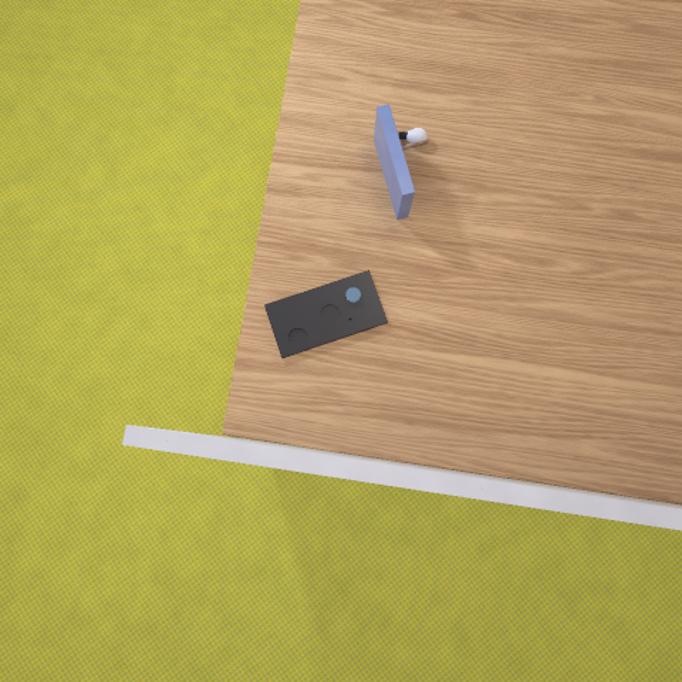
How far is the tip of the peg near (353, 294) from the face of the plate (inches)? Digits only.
0.4
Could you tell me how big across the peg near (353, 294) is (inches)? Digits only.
1.0
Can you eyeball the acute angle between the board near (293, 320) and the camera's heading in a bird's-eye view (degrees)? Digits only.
73
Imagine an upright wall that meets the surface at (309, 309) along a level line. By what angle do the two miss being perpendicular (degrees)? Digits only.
0
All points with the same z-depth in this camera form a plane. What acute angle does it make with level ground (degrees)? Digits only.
10
